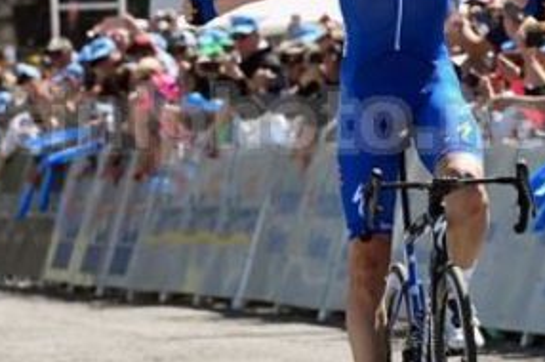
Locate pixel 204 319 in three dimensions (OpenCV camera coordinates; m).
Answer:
(-0.46, 0.94, 23.55)

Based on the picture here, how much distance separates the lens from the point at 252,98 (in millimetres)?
24416

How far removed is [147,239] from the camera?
1073 inches

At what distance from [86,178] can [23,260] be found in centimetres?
205

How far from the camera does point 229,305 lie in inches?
987

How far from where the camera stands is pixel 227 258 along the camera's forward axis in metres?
25.2

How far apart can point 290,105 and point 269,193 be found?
91cm

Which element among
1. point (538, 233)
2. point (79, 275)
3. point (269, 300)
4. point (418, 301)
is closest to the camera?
point (418, 301)

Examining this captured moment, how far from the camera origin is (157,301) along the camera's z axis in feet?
87.8

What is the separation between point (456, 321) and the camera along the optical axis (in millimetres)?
10566

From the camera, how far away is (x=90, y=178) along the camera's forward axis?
29.1 meters

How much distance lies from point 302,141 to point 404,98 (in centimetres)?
1238

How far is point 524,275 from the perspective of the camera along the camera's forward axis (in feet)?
64.2

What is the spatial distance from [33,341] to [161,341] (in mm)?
911

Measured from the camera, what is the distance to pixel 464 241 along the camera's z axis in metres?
10.8

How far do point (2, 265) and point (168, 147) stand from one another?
5.53m

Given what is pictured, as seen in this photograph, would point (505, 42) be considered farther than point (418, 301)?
Yes

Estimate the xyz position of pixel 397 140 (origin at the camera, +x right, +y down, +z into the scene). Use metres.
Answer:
(0.40, -0.13, 11.04)

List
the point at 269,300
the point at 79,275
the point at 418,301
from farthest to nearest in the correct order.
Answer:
the point at 79,275, the point at 269,300, the point at 418,301

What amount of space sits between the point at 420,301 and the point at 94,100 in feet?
57.9

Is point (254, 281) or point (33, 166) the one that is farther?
point (33, 166)

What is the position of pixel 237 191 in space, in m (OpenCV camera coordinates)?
(-0.25, 0.08, 25.02)

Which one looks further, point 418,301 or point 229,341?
point 229,341
